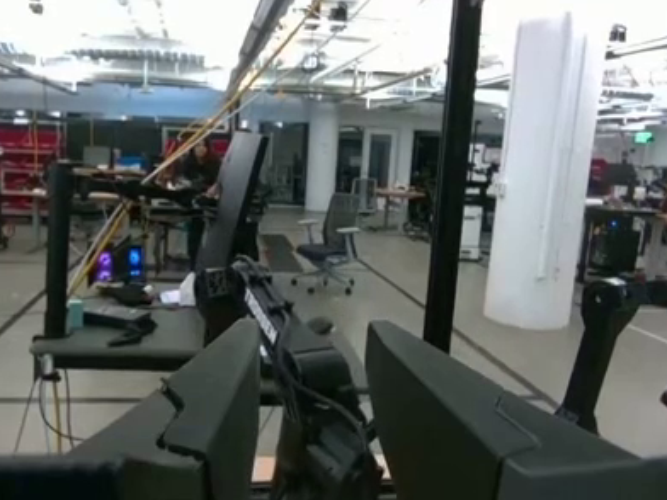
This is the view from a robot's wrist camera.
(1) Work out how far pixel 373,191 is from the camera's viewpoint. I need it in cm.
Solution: 545.2 centimeters
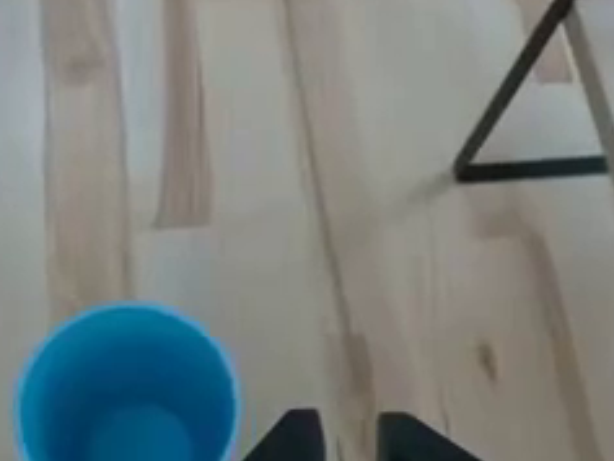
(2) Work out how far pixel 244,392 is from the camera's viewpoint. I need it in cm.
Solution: 40.5 centimeters
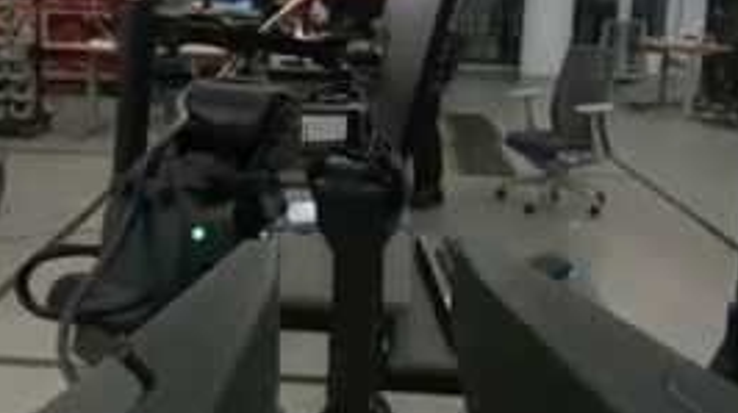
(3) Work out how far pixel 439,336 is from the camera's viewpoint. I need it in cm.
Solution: 131.3 centimeters
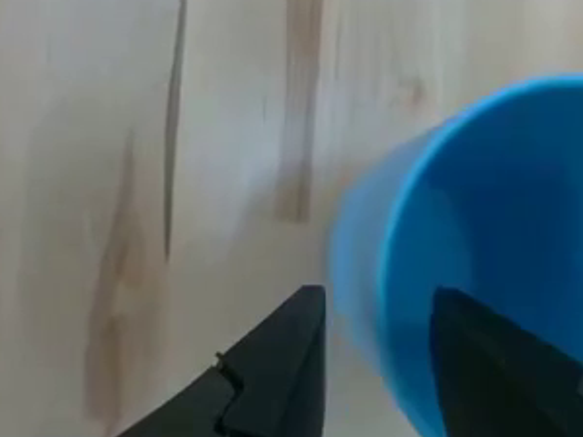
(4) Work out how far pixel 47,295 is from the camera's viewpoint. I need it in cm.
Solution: 19.6 centimeters
